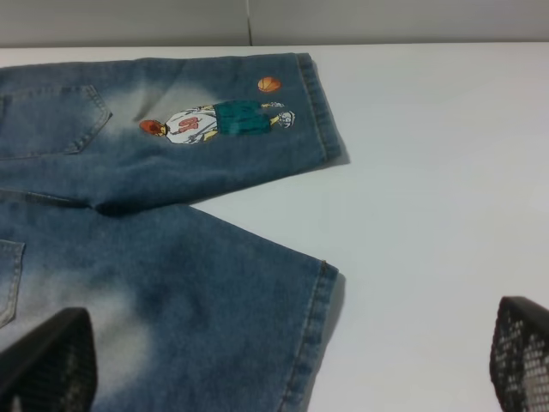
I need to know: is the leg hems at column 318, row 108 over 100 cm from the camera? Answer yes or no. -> no
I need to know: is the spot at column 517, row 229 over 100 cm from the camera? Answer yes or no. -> no
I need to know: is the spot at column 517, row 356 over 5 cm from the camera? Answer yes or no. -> yes
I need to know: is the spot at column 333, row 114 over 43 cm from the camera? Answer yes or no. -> yes
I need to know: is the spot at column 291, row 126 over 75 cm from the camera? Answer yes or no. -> no
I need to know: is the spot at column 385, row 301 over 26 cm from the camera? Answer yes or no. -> yes
